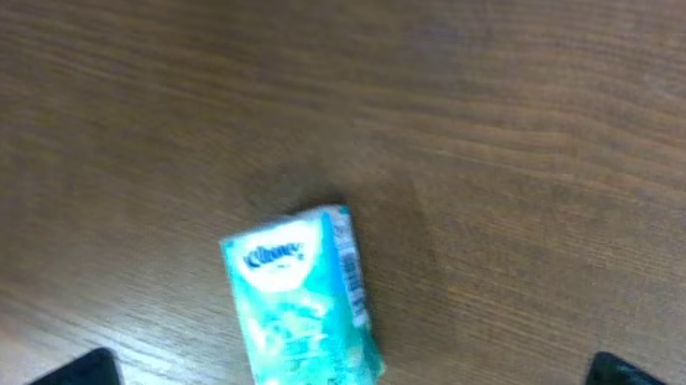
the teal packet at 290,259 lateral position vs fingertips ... left: 2.4 cm
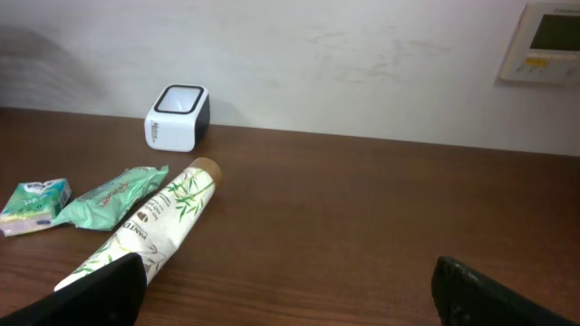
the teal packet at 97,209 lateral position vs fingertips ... left: 21.2 cm
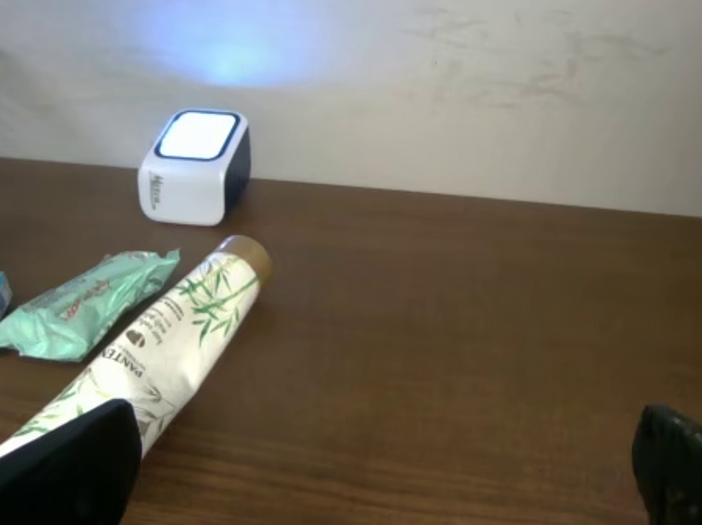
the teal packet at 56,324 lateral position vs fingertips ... left: 21.2 cm
